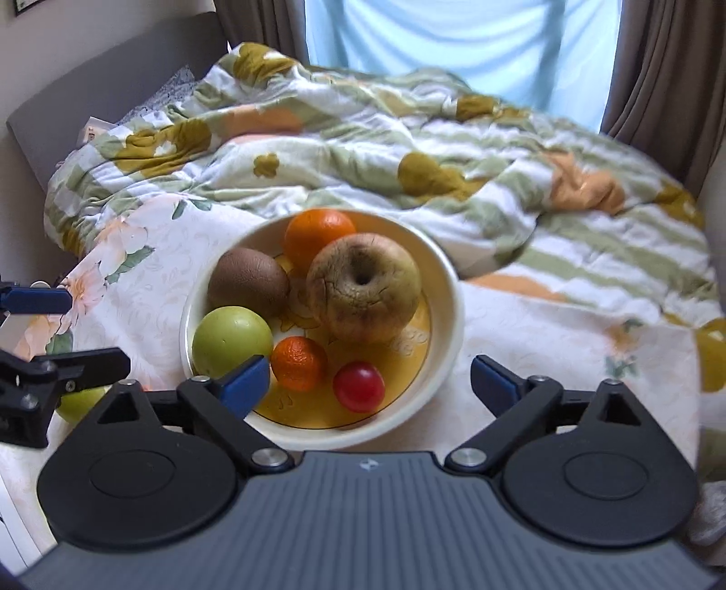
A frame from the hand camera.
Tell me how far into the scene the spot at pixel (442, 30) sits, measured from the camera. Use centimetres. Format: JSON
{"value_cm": 104.0}
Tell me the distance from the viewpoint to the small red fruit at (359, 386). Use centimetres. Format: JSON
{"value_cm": 18.7}
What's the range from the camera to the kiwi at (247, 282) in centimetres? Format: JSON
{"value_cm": 22.7}
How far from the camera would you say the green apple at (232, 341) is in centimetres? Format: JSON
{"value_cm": 18.4}
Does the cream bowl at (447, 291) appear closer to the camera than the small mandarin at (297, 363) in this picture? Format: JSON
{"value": false}
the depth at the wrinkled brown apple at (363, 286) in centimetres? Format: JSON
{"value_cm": 19.6}
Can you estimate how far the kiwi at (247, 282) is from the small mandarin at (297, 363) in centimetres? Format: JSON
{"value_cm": 7.3}
